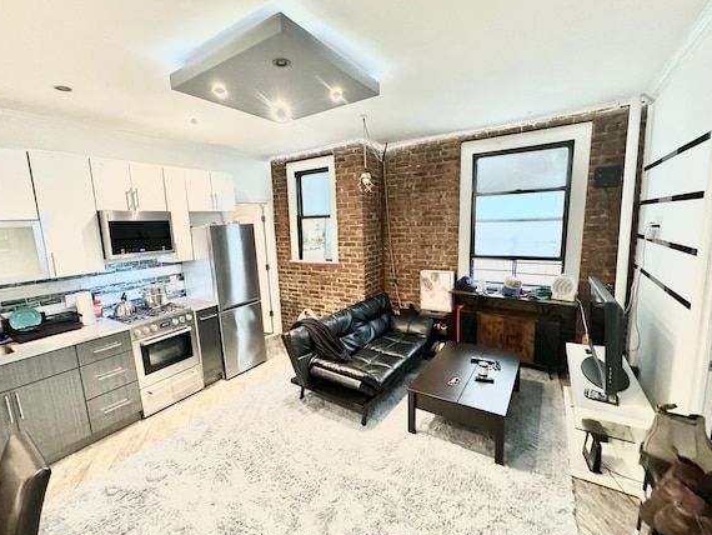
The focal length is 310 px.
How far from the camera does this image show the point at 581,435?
254 centimetres

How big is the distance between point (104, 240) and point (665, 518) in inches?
158

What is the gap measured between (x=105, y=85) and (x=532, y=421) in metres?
4.24

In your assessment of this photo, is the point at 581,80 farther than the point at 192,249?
No

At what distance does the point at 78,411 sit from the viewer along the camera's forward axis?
2.46m

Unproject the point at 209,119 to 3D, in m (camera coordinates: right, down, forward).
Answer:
(-1.42, -1.42, 2.98)

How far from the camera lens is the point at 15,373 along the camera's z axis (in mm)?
2138

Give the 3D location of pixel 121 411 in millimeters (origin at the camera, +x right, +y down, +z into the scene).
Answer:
(-2112, 1299, 2726)

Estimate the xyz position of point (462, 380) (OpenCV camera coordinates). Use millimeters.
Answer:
(898, 964, 2707)

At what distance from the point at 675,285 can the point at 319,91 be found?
2744mm

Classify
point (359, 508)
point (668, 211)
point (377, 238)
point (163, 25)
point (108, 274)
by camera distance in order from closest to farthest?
point (163, 25) → point (359, 508) → point (668, 211) → point (108, 274) → point (377, 238)

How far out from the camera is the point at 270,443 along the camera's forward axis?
2539 millimetres

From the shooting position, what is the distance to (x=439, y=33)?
71.1 inches

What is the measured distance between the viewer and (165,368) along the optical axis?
3063 millimetres

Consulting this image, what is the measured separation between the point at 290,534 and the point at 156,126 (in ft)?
11.8

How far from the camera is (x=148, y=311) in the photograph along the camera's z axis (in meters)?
3.22

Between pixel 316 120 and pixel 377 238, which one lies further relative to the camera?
pixel 377 238

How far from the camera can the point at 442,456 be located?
2367mm

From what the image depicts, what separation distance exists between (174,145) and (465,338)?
13.8 ft

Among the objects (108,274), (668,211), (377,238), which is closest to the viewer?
(668,211)

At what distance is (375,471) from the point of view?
223 cm

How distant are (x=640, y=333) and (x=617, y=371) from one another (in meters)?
1.09

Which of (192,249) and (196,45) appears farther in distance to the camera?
(192,249)
